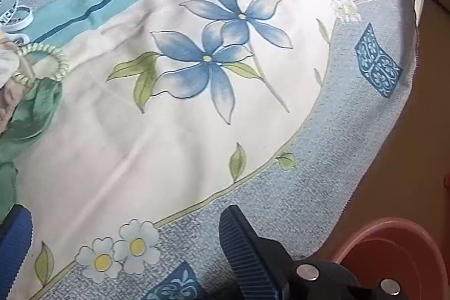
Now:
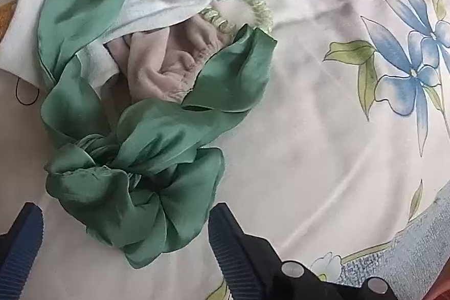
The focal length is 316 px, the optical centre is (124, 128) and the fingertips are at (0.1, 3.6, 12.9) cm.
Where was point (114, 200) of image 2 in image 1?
out of view
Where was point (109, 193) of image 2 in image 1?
out of view
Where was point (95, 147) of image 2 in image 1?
out of view
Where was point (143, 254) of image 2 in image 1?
out of view
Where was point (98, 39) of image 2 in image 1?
out of view
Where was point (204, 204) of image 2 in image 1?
[9, 196]
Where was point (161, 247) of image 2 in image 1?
out of view
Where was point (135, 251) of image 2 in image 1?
out of view
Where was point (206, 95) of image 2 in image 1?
[12, 132]
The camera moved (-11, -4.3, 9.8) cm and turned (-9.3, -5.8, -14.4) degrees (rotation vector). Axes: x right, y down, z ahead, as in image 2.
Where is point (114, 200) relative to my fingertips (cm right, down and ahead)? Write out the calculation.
Same point in image 1: out of view, so can't triangulate
Depth ≈ 11.7 cm
Right of the camera = (x - centre x) × depth / focal length = (114 - 124) × 11.7 / 316 = -0.4 cm
Down from the camera = (y - centre y) × depth / focal length = (200 - 128) × 11.7 / 316 = 2.7 cm
From the fingertips = (right, down, depth) - fingertips = (-0.4, 2.7, 11.7) - (0.1, 3.6, 12.9) = (-0.5, -0.9, -1.2) cm
Between the fingers? maybe
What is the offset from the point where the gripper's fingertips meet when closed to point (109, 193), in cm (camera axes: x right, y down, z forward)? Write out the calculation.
Same point in image 1: out of view, so can't triangulate
Depth ≈ 11.8 cm
Right of the camera = (x - centre x) × depth / focal length = (109 - 124) × 11.8 / 316 = -0.6 cm
Down from the camera = (y - centre y) × depth / focal length = (193 - 128) × 11.8 / 316 = 2.4 cm
From the fingertips = (right, down, depth) - fingertips = (-0.6, 2.4, 11.8) - (0.1, 3.6, 12.9) = (-0.7, -1.2, -1.1) cm
Between the fingers? maybe
